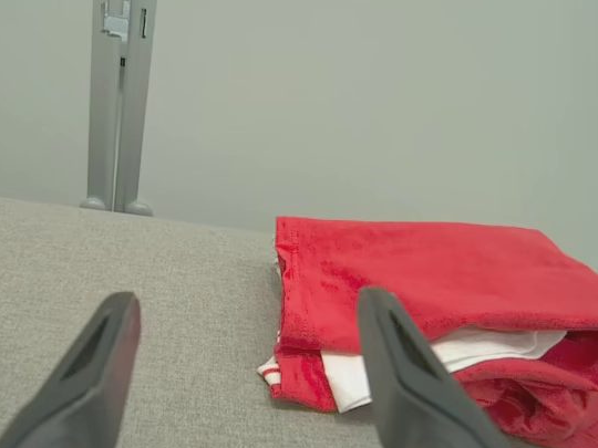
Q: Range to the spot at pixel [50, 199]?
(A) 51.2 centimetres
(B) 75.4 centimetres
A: B
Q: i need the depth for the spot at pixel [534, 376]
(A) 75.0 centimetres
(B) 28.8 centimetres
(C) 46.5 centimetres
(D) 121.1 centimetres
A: B
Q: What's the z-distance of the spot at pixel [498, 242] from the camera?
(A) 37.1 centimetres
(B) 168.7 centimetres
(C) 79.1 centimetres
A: A
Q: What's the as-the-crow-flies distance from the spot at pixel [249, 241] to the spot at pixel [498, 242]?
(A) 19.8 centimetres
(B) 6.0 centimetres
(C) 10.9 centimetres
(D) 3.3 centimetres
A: A
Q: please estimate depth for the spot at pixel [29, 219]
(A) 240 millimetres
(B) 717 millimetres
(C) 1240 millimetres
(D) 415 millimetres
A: D
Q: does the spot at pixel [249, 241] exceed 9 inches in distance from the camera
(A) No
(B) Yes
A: B
